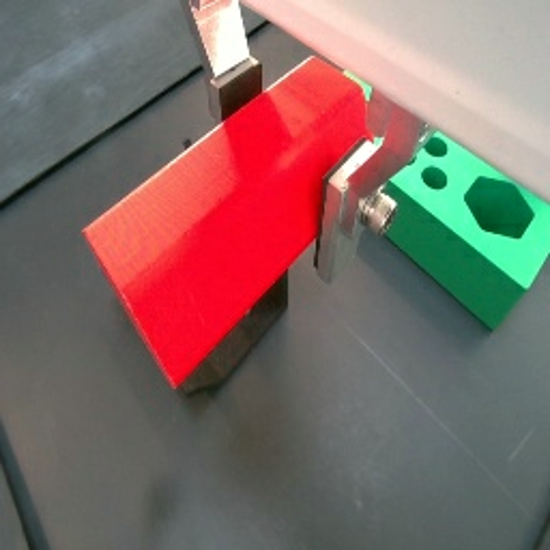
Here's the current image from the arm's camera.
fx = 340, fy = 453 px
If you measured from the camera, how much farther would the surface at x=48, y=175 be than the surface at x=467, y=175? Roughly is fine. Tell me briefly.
The surface at x=48, y=175 is farther by 10 centimeters.
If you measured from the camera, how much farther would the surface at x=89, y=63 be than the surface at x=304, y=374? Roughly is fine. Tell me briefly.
The surface at x=89, y=63 is farther by 13 centimeters.
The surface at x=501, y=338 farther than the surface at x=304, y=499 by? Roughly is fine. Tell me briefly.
Something like 4 centimeters.
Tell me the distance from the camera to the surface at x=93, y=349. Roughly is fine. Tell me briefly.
It's roughly 29 centimeters from the lens.
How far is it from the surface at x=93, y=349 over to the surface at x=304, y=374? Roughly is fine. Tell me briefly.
Roughly 18 centimeters.
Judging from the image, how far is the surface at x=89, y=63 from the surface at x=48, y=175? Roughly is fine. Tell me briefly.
Somewhere around 11 centimeters.
